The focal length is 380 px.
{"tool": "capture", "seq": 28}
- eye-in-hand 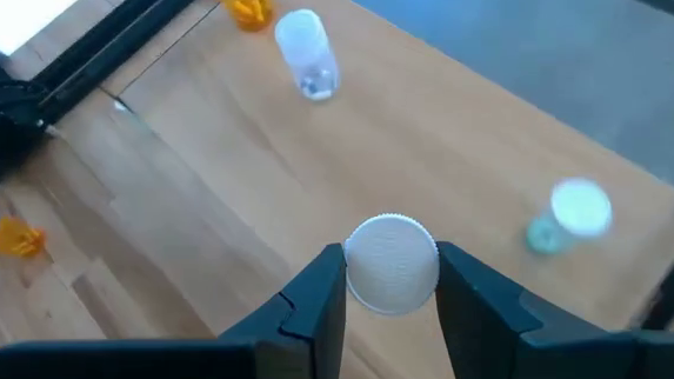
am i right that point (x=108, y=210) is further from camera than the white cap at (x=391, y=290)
Yes
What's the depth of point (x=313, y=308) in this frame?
6.8 centimetres
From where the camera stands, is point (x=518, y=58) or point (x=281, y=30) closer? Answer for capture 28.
Point (x=281, y=30)
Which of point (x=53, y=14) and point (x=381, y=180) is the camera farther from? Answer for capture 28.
Point (x=53, y=14)
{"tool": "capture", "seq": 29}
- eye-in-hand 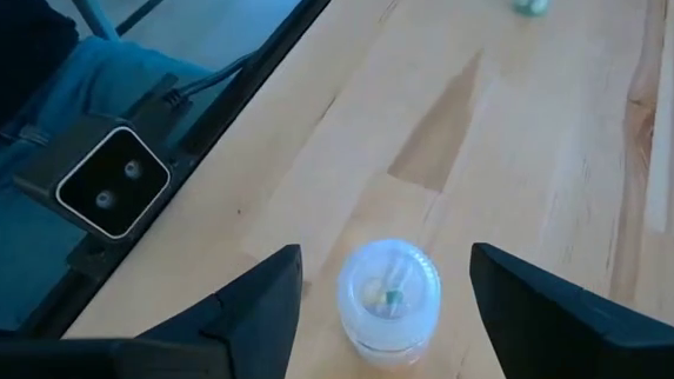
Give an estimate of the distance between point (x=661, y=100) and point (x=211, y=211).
26.0 centimetres
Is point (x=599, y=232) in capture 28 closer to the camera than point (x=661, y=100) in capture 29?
Yes
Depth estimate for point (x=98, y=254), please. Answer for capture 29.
19.5 centimetres
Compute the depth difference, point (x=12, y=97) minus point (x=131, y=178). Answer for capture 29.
26.7 centimetres
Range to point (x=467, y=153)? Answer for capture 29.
20.4 centimetres
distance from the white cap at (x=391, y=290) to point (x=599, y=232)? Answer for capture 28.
12.7 centimetres
